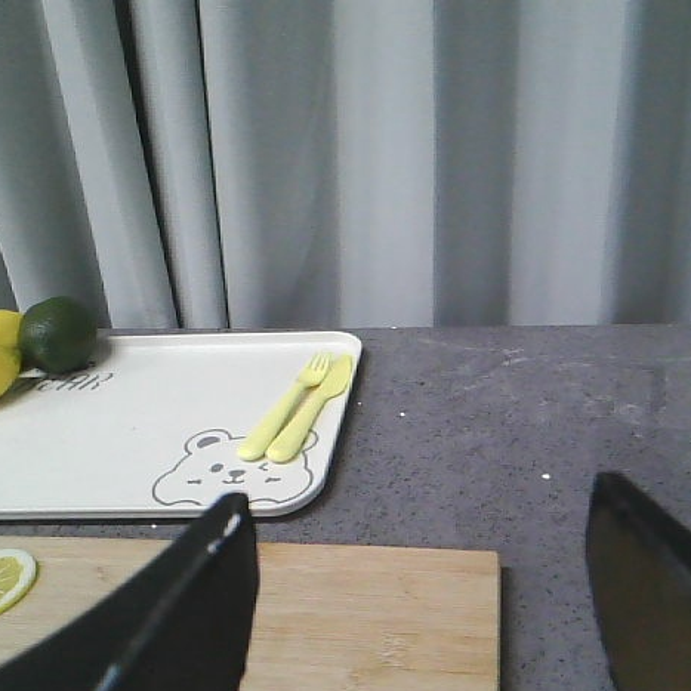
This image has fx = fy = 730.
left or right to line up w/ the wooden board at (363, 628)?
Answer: left
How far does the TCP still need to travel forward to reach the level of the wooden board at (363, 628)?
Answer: 8.1 inches
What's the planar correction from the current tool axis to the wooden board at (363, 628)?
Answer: left by 1.2 inches, down by 8.0 inches
